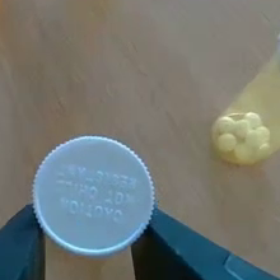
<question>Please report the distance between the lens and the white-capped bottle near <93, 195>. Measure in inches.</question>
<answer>3.5 inches</answer>
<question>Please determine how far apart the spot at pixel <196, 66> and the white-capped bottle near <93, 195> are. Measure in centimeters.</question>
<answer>10.1 centimeters</answer>
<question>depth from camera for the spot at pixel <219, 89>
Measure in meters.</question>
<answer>0.174 meters</answer>
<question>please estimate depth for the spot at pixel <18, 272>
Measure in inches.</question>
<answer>2.5 inches</answer>
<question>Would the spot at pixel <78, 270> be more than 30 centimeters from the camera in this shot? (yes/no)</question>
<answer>no</answer>
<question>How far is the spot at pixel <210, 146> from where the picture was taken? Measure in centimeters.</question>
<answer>16.5 centimeters</answer>
